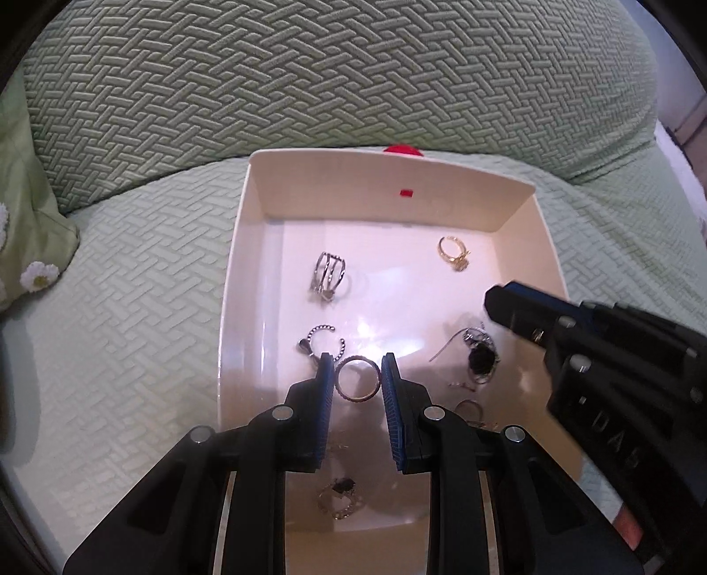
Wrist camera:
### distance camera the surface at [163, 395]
Approximately 120 millimetres.

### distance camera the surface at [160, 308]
Approximately 137 millimetres.

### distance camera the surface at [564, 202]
Approximately 209 millimetres.

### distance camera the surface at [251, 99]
Approximately 149 millimetres.

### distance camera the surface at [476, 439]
Approximately 67 millimetres.

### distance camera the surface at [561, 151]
Approximately 216 millimetres.

